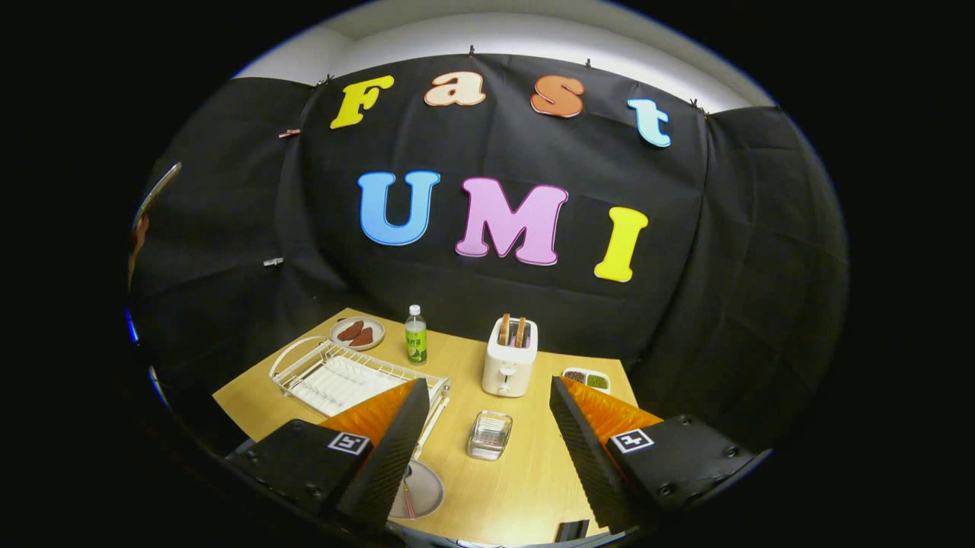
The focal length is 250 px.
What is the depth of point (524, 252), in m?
0.835
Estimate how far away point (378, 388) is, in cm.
55.0
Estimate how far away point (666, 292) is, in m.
0.819
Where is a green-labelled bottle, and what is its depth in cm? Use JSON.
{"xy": [414, 322], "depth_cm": 65.4}
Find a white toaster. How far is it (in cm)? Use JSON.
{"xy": [509, 362], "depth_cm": 54.8}
